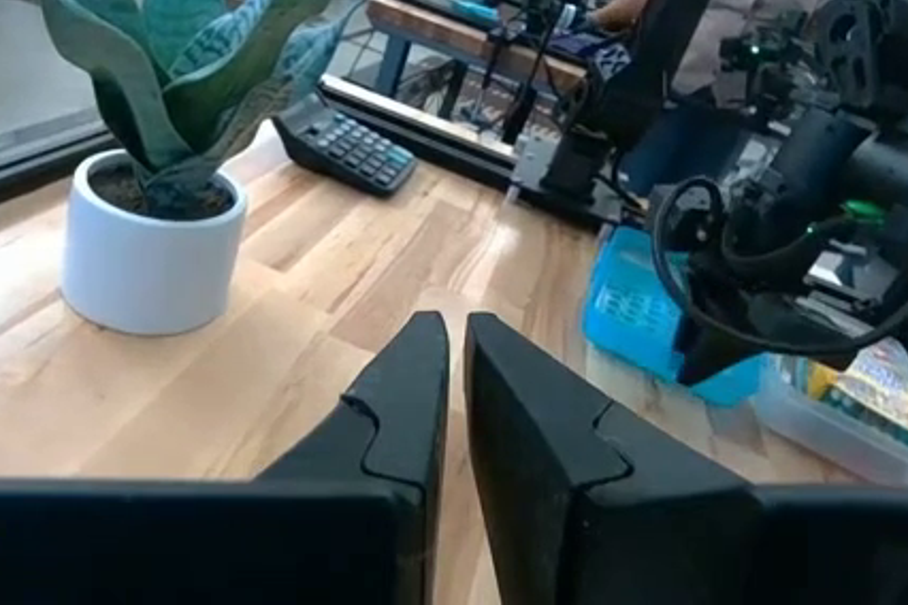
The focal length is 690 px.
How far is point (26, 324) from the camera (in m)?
0.372
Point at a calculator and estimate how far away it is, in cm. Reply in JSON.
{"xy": [335, 145], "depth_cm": 69.3}
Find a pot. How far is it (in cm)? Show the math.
Location: (146, 265)
Edge pixels: (66, 229), (233, 265)
Apparent span = √((233 - 66)² + (265 - 229)²) = 171 px
True span ≈ 9.3 cm
Depth = focal length × true span / apparent span = 690 × 9.3 / 171 = 37.5 cm
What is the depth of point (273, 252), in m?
0.521
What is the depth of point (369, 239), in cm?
58.8
